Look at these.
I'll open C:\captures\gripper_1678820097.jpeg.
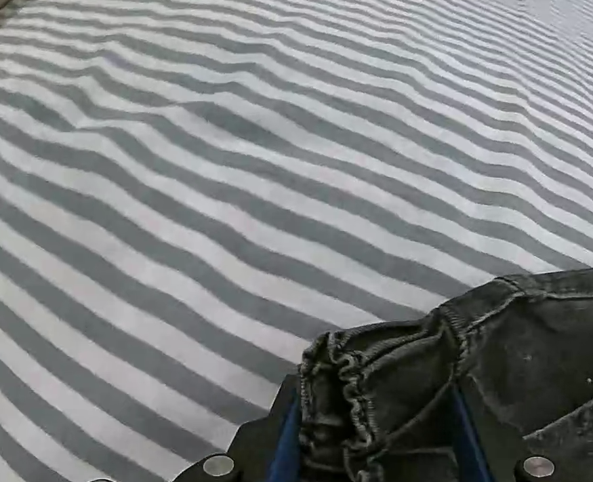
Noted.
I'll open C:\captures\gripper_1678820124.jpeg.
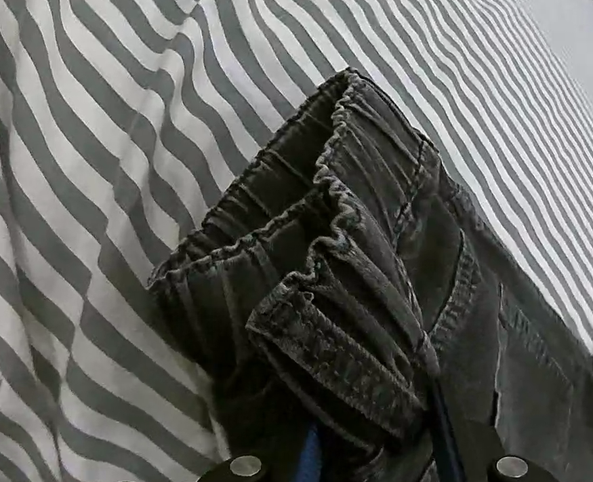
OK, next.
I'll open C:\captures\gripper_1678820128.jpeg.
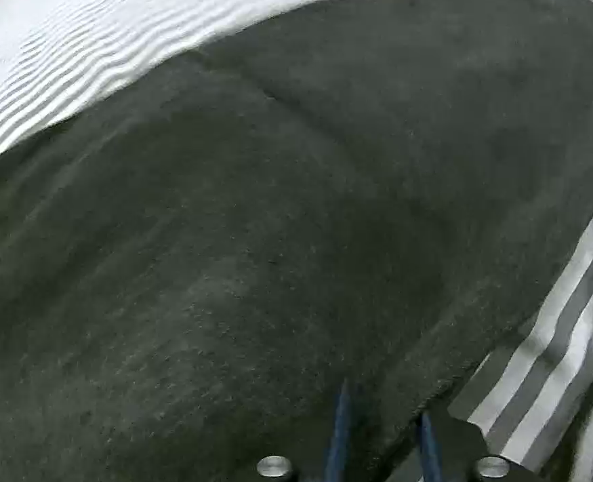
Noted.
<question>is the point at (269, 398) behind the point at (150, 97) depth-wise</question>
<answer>no</answer>
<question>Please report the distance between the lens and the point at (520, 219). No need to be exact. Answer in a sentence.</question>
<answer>The point at (520, 219) lies at roughly 15 centimetres from the camera.</answer>
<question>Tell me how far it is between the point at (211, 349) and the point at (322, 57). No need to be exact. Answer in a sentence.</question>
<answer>A string stretched from the point at (211, 349) to the point at (322, 57) would measure 15 centimetres.</answer>
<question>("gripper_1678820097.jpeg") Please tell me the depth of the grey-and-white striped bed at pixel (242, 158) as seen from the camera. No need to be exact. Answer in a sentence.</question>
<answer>Relative to the camera, the grey-and-white striped bed at pixel (242, 158) sits at a depth of 17 centimetres.</answer>
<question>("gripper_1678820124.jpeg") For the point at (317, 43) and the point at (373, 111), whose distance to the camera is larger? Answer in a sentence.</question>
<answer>In terms of distance to the camera, between the point at (317, 43) and the point at (373, 111) the larger belongs to the point at (317, 43).</answer>
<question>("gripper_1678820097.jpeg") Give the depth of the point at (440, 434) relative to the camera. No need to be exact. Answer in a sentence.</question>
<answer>The distance from the camera to the point at (440, 434) is 11 centimetres.</answer>
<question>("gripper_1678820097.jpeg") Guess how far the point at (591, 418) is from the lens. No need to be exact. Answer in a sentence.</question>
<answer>The range from the camera to the point at (591, 418) is 11 centimetres.</answer>
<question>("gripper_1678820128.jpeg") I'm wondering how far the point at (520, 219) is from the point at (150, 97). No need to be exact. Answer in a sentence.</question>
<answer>The straight-line distance between the point at (150, 97) and the point at (520, 219) is 18 centimetres.</answer>
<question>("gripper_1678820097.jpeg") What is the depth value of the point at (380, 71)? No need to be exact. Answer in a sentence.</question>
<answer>Along the camera's viewing axis, the point at (380, 71) is 22 centimetres out.</answer>
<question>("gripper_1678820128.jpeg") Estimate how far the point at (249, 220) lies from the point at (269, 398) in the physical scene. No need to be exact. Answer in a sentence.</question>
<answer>The segment joining the point at (269, 398) and the point at (249, 220) has a length of 6 centimetres.</answer>
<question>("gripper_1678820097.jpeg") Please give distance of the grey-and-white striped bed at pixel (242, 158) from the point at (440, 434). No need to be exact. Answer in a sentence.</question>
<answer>distance from the grey-and-white striped bed at pixel (242, 158) to the point at (440, 434) is roughly 13 centimetres</answer>
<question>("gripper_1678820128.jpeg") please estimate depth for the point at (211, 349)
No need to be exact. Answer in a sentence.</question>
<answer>The estimated depth of the point at (211, 349) from the camera is 13 centimetres.</answer>
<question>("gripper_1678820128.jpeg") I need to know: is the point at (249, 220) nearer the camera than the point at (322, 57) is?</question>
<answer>yes</answer>
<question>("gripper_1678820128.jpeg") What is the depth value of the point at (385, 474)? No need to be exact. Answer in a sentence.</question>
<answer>From where the picture was taken, the point at (385, 474) is about 11 centimetres away.</answer>
